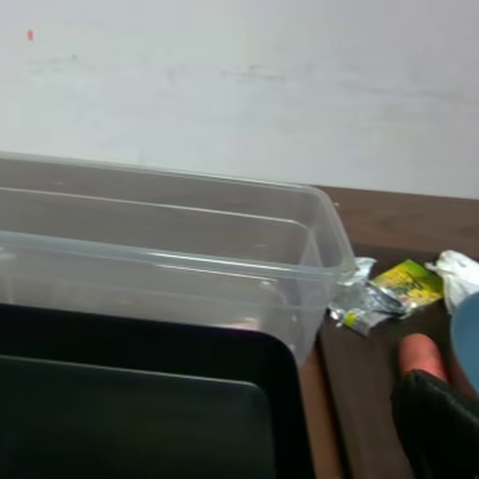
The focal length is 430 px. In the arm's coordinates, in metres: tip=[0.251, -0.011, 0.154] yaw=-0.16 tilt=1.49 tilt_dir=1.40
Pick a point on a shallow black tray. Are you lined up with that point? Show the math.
Shallow black tray: at (129, 398)
Where the gripper would land if it went straight down: below the image
Offset right in the image ≈ -0.026 m
Offset up in the image ≈ 0.125 m
Image right, in the arm's axes = (cos(yaw), sin(yaw)) = (cos(-0.16), sin(-0.16)) = (0.987, -0.159)
Image up, in the arm's axes = (-sin(yaw), cos(yaw)) = (0.159, 0.987)
Move = offset right × image right + offset up × image up = -0.026 × (0.987, -0.159) + 0.125 × (0.159, 0.987) = (-0.006, 0.128) m
Target = tip + move = (0.251, -0.011) + (-0.006, 0.128) = (0.245, 0.117) m
Distance to move = √((-0.006)² + 0.128²) = 0.128 m
Lined up (within 0.02 m)? 0.128 ≥ 0.02, so no
